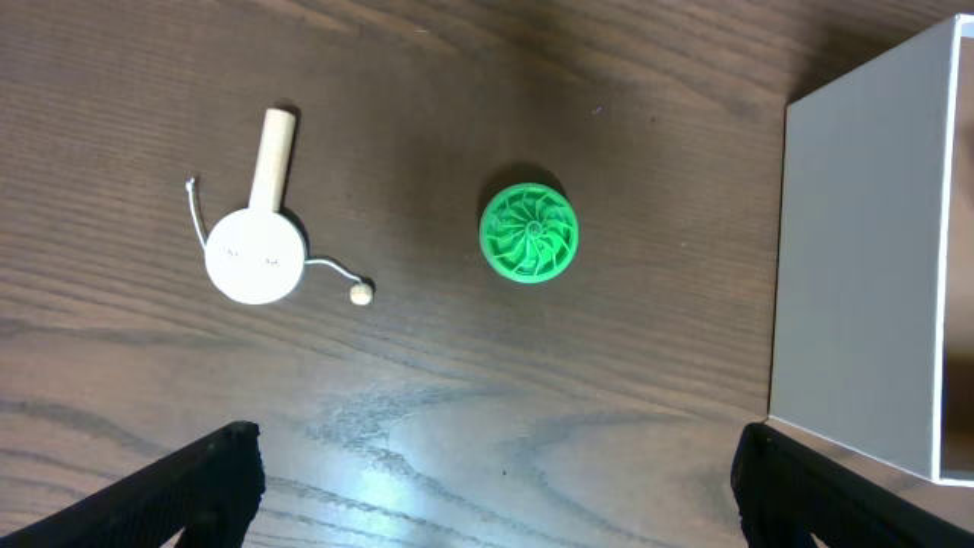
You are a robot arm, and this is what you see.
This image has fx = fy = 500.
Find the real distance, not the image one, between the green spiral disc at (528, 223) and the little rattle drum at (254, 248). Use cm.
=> 14
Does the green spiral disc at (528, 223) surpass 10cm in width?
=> no
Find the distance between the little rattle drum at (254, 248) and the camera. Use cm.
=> 26
